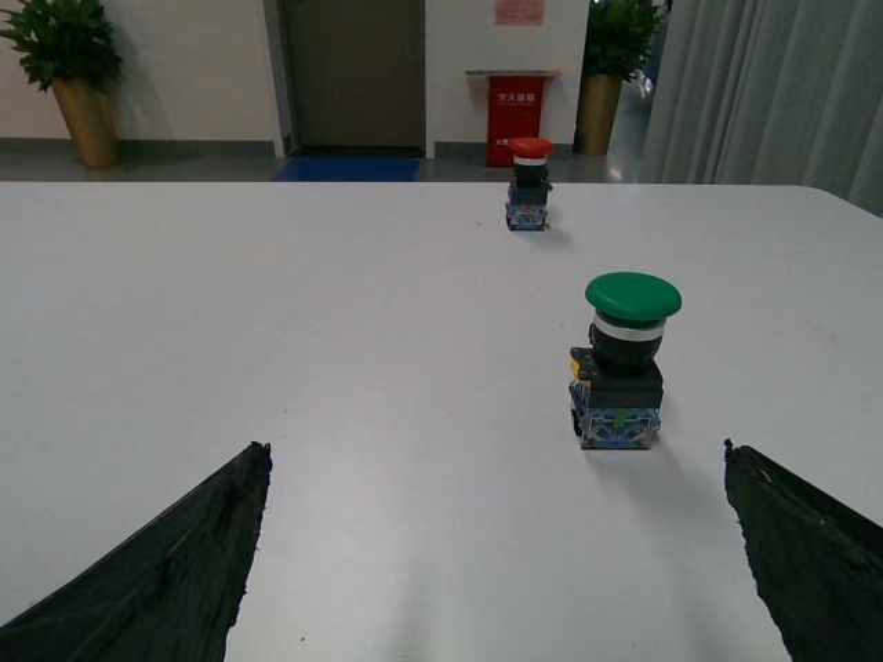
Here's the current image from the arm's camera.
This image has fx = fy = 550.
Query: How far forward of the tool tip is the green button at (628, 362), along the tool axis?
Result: 4.5 inches
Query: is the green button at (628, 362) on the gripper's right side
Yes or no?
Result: Yes
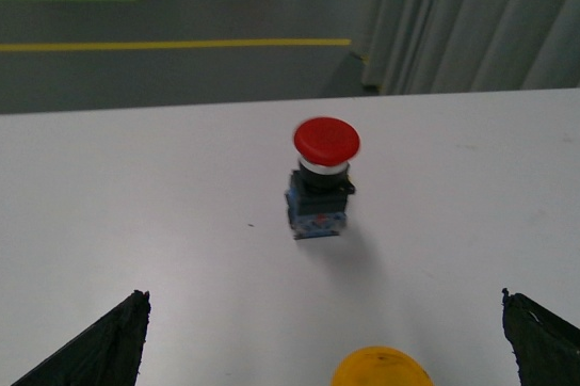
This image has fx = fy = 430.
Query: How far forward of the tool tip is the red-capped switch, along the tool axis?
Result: 5.7 inches
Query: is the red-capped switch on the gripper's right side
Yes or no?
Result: Yes
